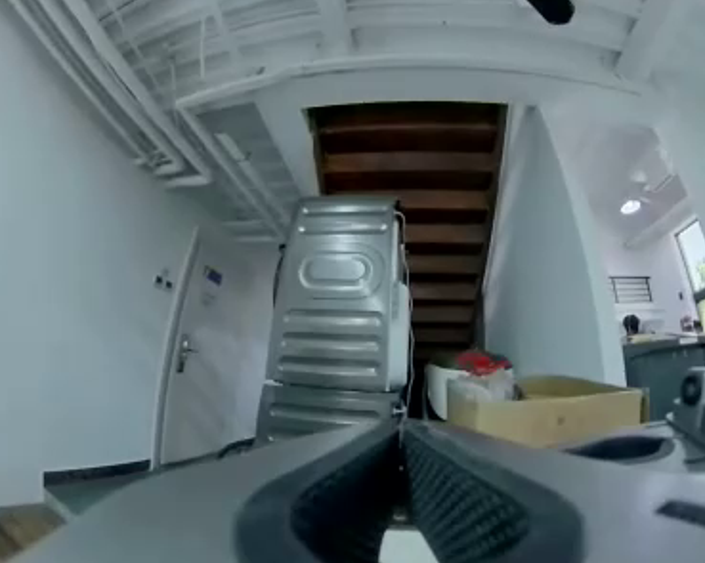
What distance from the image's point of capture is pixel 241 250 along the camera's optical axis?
10.529 feet

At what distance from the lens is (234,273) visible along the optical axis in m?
3.087

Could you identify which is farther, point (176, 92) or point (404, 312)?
point (176, 92)

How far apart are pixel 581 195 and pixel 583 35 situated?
100.6 centimetres

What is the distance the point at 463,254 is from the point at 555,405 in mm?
1721

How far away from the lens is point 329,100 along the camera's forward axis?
1485 millimetres

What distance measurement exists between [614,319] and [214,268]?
3068 mm

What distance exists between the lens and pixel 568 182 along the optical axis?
3.494ft

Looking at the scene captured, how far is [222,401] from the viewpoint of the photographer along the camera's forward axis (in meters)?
2.768

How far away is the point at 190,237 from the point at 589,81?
310.6 centimetres

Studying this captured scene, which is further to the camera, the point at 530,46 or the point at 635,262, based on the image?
the point at 635,262

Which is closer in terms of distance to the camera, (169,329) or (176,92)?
(176,92)

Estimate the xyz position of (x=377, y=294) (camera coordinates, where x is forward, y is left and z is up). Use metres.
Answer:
(1.105, -0.094, -0.052)

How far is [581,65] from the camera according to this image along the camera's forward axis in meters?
1.055

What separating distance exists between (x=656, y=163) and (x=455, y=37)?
2.507 metres

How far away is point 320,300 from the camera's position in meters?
1.141

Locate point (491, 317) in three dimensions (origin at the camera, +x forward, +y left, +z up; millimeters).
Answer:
(2358, -1232, -331)

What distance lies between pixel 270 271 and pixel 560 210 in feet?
10.940

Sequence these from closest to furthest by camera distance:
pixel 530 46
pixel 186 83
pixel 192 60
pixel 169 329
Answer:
1. pixel 530 46
2. pixel 192 60
3. pixel 186 83
4. pixel 169 329

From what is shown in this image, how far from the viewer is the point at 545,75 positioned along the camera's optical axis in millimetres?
1093

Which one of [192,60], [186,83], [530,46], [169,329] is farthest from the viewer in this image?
[169,329]

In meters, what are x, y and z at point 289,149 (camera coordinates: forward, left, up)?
(1.902, 0.452, 0.903)

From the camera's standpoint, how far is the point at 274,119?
165.5cm
